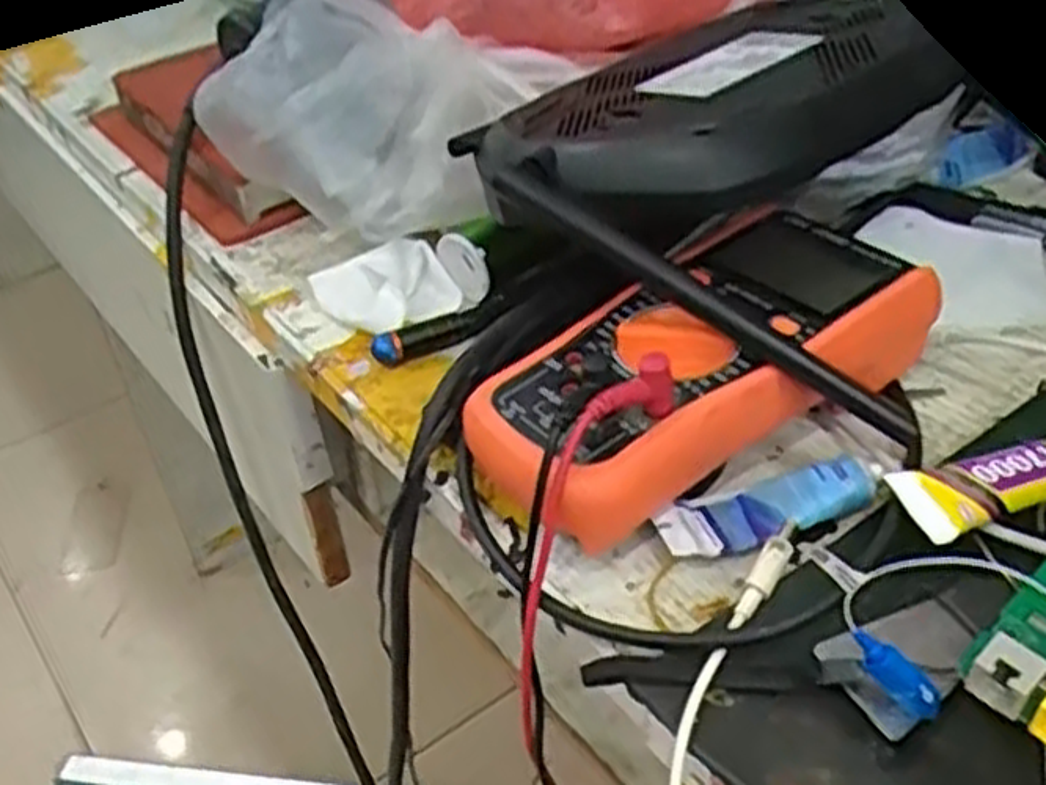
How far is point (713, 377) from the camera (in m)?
0.392
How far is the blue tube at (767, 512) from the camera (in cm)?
39.3
